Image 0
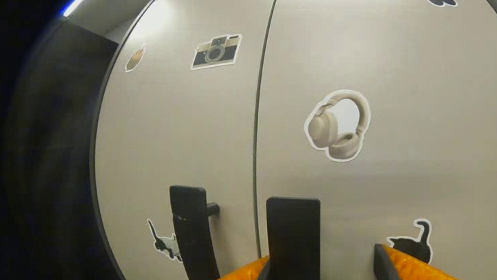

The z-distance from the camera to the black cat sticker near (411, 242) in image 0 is 9.7 cm.
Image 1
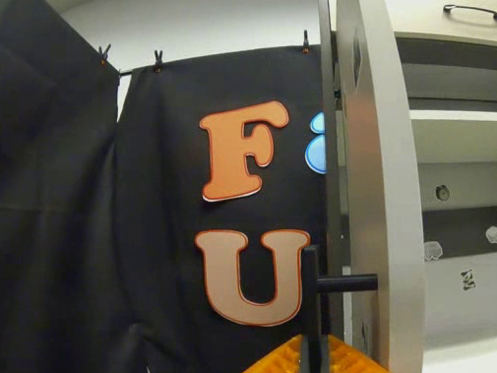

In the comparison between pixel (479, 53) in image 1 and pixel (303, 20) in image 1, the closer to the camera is pixel (479, 53) in image 1.
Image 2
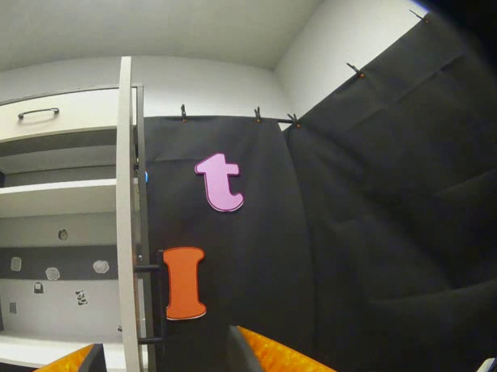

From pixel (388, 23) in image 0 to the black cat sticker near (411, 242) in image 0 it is 19.5 cm.
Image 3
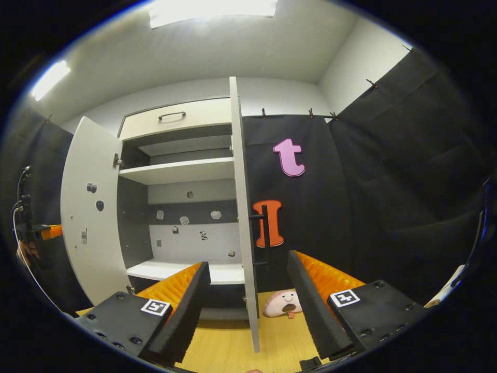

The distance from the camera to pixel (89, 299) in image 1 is 69.2 cm.
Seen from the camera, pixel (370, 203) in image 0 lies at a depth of 11.4 cm.
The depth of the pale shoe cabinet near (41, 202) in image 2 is 32.2 cm.
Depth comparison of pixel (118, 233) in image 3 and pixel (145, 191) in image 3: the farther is pixel (145, 191) in image 3.
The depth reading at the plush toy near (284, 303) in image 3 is 35.2 cm.
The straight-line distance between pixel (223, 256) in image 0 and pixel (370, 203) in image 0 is 12.0 cm.
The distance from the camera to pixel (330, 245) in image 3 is 54.9 cm.
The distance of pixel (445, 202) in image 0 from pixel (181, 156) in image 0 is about 20.3 cm.
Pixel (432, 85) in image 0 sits 11.0 cm from the camera.
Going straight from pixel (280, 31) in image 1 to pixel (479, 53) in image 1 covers 146.2 cm.
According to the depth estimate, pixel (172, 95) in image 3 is 128.3 cm from the camera.
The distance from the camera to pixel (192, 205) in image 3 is 50.5 cm.
